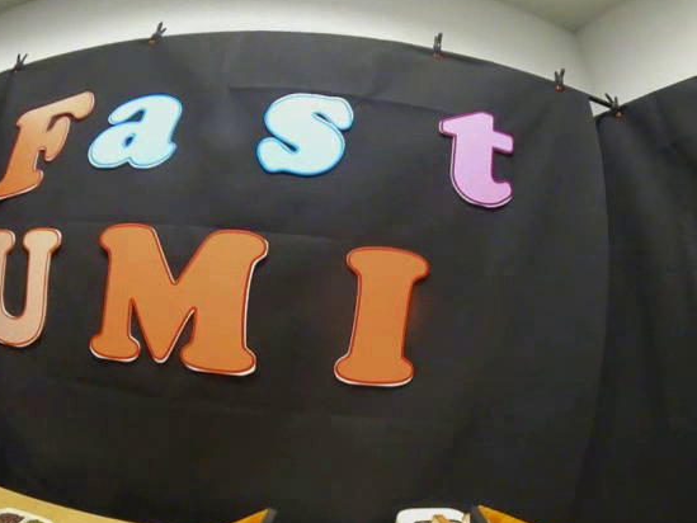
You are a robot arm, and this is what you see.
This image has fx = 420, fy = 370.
The depth at the spot at (408, 295) is 32.4 in.
The distance from the camera to the spot at (598, 491) is 26.0 in.
Measured from the camera, the farther of the spot at (272, 69) and the spot at (636, 424) is the spot at (272, 69).
Going straight from the spot at (273, 456) to the spot at (598, 491) covers 29.8 in.
In this image, the depth of the spot at (334, 481) is roughly 28.8 in.
Taking depth into account, the spot at (408, 295) and the spot at (617, 410) are 23.1 in apart.
The camera is separated from the spot at (617, 410) by 28.8 in.
